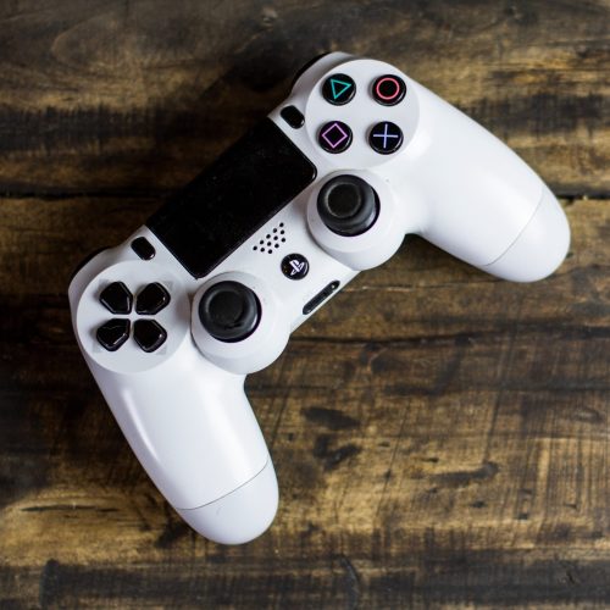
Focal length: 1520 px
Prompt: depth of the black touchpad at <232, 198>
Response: ~49.6 centimeters.

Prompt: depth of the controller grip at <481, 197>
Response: ~50.1 centimeters.

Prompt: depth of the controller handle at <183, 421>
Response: ~49.4 centimeters.

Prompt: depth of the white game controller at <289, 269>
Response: ~49.1 centimeters.

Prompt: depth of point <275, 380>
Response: ~54.2 centimeters.

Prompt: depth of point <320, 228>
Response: ~48.3 centimeters.

